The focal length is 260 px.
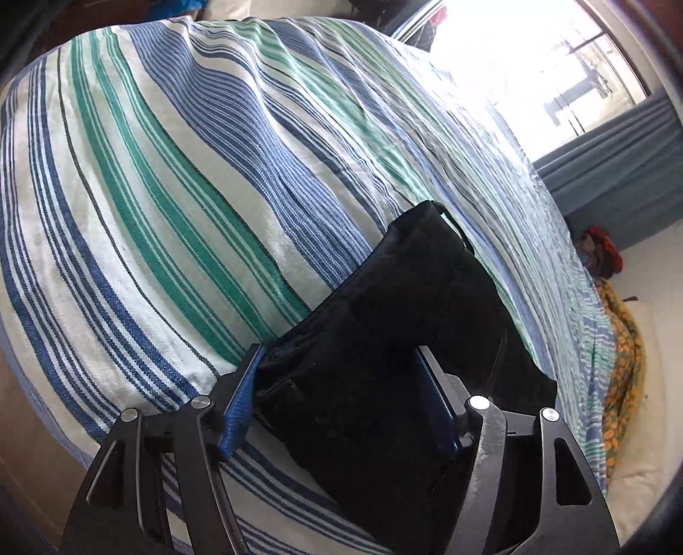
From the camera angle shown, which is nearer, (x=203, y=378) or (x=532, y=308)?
(x=203, y=378)

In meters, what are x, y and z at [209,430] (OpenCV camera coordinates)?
(-0.039, 0.044, 0.063)

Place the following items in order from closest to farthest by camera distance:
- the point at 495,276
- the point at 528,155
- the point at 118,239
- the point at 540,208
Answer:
the point at 118,239 → the point at 495,276 → the point at 540,208 → the point at 528,155

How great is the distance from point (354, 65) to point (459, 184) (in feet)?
0.71

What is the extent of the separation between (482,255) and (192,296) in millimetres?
280

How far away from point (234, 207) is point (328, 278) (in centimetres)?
6.5

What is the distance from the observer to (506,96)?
5.299 ft

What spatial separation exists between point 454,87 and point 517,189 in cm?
39.7

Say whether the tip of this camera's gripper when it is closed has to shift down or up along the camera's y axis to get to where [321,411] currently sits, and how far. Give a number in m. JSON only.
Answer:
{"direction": "down", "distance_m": 0.021}

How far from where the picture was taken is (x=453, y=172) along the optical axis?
302mm

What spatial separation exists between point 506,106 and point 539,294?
2.43 meters

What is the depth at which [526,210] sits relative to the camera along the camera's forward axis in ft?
1.77

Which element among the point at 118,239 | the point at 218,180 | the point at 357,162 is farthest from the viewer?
the point at 357,162

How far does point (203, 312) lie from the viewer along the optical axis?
10.7cm

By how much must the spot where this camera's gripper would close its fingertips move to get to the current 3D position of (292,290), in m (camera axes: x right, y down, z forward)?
(-0.024, -0.031, 0.003)

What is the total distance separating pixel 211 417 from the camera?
0.07 meters

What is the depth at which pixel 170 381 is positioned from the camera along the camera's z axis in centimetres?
8.8

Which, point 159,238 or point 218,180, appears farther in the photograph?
point 218,180

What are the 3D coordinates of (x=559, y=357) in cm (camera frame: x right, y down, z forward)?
(45.6, 15.3, 38.6)

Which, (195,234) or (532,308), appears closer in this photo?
(195,234)

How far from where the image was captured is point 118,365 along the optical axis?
0.08 meters

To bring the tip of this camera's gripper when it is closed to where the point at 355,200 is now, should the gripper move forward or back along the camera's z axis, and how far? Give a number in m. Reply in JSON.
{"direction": "forward", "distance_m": 0.042}

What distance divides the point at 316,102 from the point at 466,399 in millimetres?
234

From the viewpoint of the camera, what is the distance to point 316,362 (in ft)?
0.36

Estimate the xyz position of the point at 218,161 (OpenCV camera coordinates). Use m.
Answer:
(-0.069, -0.070, 0.129)

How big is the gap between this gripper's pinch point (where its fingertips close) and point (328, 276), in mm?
42

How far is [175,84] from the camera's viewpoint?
12.4cm
